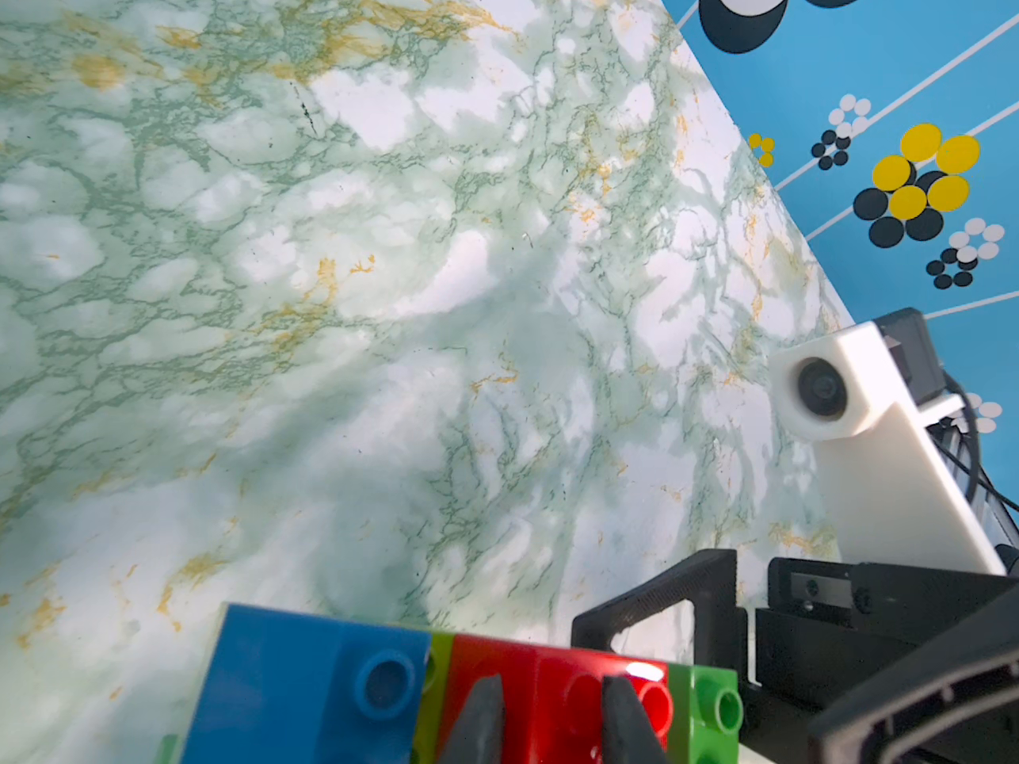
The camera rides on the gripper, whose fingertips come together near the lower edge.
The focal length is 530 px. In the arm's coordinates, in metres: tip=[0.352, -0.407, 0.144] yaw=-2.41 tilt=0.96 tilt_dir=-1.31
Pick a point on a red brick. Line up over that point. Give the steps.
Red brick: at (556, 735)
Going straight down, the gripper lands at: (539, 708)
Offset right in the picture: about 0.002 m
Offset up in the picture: about -0.004 m
Picture right, in the arm's axes = (cos(yaw), sin(yaw)) = (cos(-2.41), sin(-2.41)) = (-0.744, -0.668)
Picture up, in the arm's axes = (-sin(yaw), cos(yaw)) = (0.668, -0.744)
Move = offset right * picture right + offset up * picture up = 0.002 * (-0.744, -0.668) + (-0.004) * (0.668, -0.744) = (-0.004, 0.002) m
Target = tip + move = (0.352, -0.407) + (-0.004, 0.002) = (0.348, -0.405) m
Length of the move = sqrt((-0.004)^2 + 0.002^2) = 0.004 m
Lined up before the move (within 0.02 m)? 0.004 < 0.02, so yes
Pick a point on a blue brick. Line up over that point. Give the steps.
Blue brick: at (289, 726)
Going straight down, the gripper lands at: (539, 708)
Offset right in the picture: about -0.040 m
Offset up in the picture: about -0.001 m
Picture right, in the arm's axes = (cos(yaw), sin(yaw)) = (cos(-2.41), sin(-2.41)) = (-0.744, -0.668)
Picture up, in the arm's axes = (-sin(yaw), cos(yaw)) = (0.668, -0.744)
Move = offset right * picture right + offset up * picture up = -0.040 * (-0.744, -0.668) + (-0.001) * (0.668, -0.744) = (0.029, 0.027) m
Target = tip + move = (0.352, -0.407) + (0.029, 0.027) = (0.381, -0.380) m
Length of the move = sqrt(0.029^2 + 0.027^2) = 0.040 m
Lined up before the move (within 0.02 m)? 0.040 >= 0.02, so no
